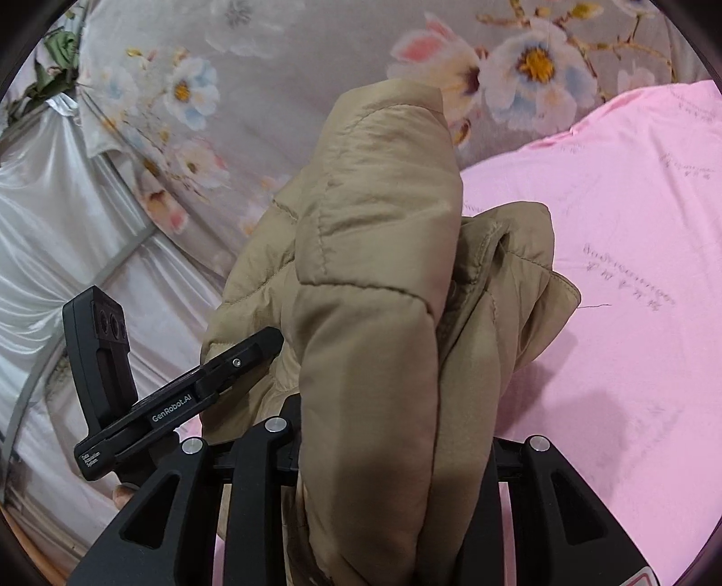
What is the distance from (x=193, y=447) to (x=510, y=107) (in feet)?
1.736

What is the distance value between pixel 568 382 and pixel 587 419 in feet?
0.116

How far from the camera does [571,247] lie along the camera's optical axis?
22.1 cm

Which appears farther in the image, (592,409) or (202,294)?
(202,294)

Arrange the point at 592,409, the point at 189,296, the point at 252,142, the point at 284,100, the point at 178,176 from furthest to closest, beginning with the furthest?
the point at 189,296 → the point at 178,176 → the point at 252,142 → the point at 284,100 → the point at 592,409

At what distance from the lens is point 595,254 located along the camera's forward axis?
196mm

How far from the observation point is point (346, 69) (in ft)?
1.059

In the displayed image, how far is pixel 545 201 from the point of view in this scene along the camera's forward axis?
0.274 meters

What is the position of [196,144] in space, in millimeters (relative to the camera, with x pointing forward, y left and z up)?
(473, 373, 356)

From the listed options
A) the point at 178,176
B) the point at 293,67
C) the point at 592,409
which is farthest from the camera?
the point at 178,176

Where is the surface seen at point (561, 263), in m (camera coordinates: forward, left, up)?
(0.223, -0.196, 0.038)

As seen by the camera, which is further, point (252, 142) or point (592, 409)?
point (252, 142)

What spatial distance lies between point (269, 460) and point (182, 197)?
2.649ft

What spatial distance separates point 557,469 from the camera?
5.1 cm

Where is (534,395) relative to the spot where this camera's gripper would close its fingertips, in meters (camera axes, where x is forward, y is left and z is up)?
(0.046, -0.129, -0.034)

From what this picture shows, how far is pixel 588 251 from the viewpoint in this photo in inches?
8.00

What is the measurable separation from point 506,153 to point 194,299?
0.805 meters

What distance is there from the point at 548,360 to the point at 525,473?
0.537ft

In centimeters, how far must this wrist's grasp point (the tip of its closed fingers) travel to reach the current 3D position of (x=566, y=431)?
14.5

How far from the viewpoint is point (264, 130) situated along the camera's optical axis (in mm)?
437

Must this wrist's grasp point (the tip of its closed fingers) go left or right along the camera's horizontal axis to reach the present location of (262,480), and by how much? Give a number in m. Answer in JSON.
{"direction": "left", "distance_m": 0.025}

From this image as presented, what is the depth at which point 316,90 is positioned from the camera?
14.24 inches

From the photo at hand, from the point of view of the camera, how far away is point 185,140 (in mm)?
463

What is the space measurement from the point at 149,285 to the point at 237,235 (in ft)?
0.955

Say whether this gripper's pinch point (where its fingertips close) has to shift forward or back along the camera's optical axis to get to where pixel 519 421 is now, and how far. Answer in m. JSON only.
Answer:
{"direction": "forward", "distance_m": 0.040}

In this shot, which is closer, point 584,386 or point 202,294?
point 584,386

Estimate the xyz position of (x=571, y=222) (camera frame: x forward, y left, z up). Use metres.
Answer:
(0.233, -0.228, 0.087)
